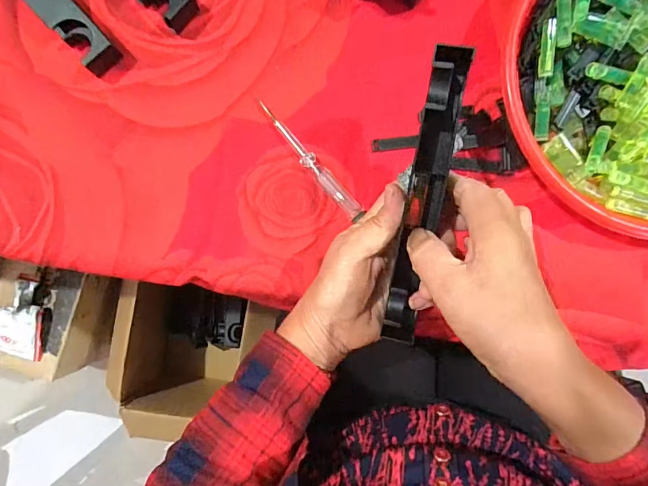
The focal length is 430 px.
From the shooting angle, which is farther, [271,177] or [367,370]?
[367,370]

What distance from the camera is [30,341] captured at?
0.668m

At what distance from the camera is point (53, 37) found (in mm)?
375

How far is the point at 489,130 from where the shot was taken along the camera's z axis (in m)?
0.360

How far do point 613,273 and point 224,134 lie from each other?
13.51 inches

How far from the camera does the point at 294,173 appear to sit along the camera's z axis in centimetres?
36.2

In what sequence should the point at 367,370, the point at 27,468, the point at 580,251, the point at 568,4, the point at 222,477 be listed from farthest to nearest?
the point at 27,468 > the point at 367,370 > the point at 580,251 > the point at 568,4 > the point at 222,477

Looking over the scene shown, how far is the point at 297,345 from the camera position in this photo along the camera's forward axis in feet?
1.052

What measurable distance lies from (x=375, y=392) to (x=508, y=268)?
242 mm

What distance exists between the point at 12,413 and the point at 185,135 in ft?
5.491

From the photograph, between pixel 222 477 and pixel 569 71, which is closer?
pixel 222 477

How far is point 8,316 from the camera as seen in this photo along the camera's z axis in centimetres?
67.0

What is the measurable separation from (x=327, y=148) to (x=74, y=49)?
0.769 ft

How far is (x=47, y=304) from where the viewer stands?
0.679 m

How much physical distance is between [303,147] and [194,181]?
0.098 m

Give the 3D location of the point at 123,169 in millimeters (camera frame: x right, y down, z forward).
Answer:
(-171, -63, 368)

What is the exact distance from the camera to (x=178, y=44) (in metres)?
0.373

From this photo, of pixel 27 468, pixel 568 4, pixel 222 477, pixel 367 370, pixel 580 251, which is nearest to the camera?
pixel 222 477

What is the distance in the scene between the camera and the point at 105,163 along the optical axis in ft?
1.210

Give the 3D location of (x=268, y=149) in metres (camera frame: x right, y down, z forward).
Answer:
(-0.047, -0.079, 0.363)

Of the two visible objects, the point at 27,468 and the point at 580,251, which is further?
the point at 27,468

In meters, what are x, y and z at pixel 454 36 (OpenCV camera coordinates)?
(0.112, -0.177, 0.370)

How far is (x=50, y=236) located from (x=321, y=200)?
0.236 meters
